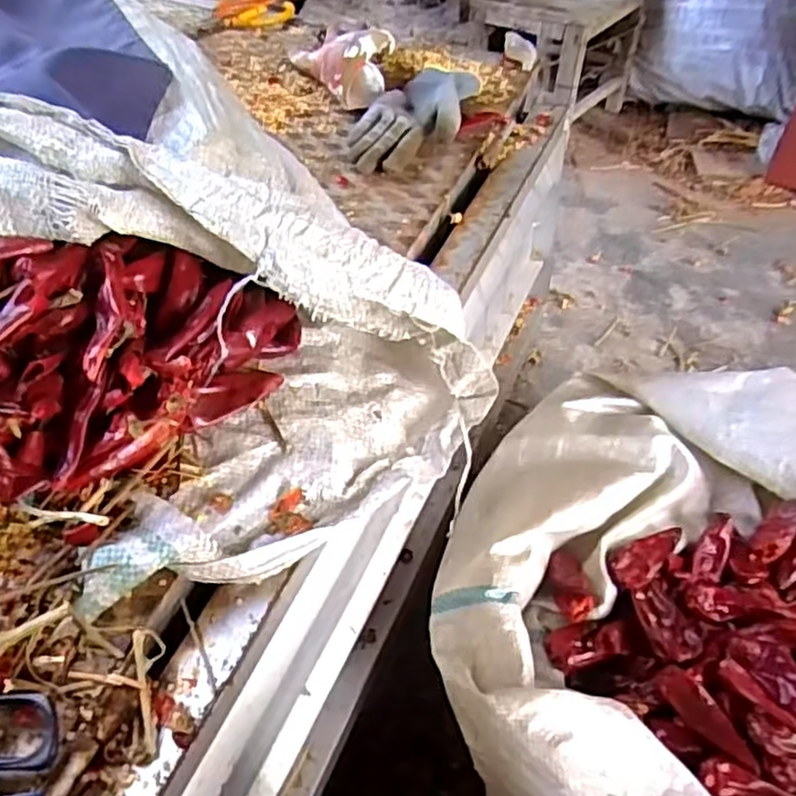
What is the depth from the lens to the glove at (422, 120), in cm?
70.4
